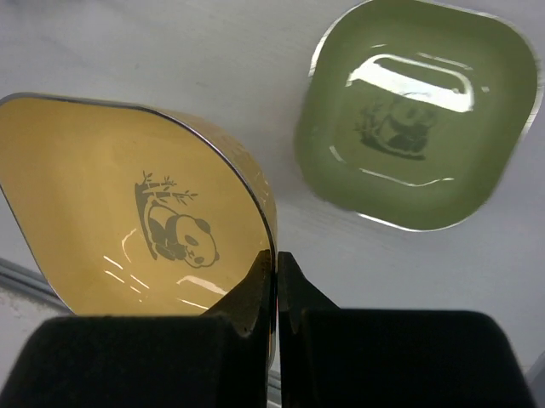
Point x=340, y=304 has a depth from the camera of 34 cm.
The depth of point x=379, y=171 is 27 cm.
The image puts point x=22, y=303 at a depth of 41 cm.
